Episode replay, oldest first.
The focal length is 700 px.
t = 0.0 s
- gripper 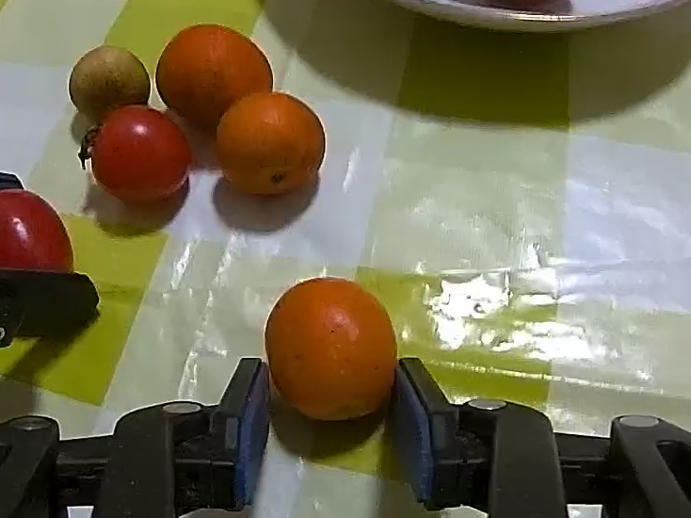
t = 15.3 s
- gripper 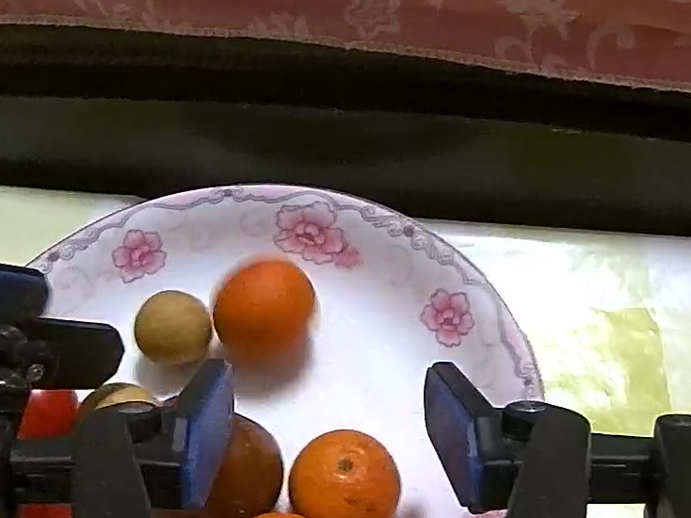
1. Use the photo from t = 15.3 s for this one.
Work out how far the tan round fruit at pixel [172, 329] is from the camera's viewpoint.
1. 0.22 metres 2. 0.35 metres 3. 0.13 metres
1
